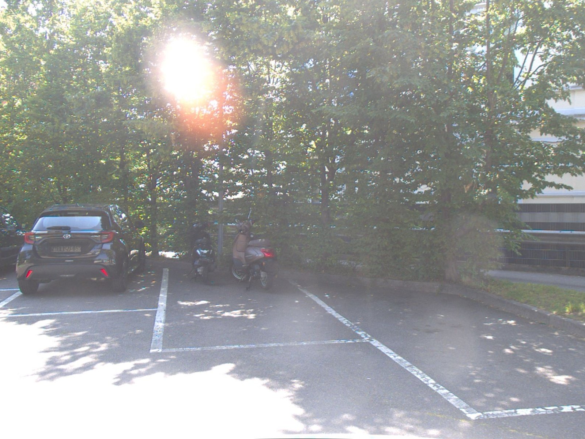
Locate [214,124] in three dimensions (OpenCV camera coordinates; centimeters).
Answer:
(-157, -184, 1197)

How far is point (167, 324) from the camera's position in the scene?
7.65 m

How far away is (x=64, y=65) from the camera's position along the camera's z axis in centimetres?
1425

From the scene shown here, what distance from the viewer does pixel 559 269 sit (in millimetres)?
12721

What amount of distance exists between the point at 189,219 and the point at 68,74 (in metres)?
4.81

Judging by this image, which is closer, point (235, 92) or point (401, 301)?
point (401, 301)

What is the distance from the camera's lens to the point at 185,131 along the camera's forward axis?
11.3m

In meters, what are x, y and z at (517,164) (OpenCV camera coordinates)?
(3.88, -0.90, 10.12)

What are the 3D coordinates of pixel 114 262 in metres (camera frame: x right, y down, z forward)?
(-2.99, 0.69, 9.96)

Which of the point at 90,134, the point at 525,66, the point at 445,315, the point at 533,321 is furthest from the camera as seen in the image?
the point at 90,134

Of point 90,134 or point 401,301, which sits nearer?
point 401,301

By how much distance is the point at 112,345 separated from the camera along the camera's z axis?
21.6ft

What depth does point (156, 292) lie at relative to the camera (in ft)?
33.3

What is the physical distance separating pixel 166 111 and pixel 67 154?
9.98 feet

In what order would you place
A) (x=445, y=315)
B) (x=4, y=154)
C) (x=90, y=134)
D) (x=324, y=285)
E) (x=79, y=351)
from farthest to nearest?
1. (x=4, y=154)
2. (x=90, y=134)
3. (x=324, y=285)
4. (x=445, y=315)
5. (x=79, y=351)

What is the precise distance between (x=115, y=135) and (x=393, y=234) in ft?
22.8

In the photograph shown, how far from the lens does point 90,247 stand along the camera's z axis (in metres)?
9.97

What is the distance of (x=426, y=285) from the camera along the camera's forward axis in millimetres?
10260

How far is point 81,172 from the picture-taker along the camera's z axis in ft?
49.2

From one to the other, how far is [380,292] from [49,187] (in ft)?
34.3

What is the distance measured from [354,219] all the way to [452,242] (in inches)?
77.7

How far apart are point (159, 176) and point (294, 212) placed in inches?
137

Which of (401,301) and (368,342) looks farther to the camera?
(401,301)
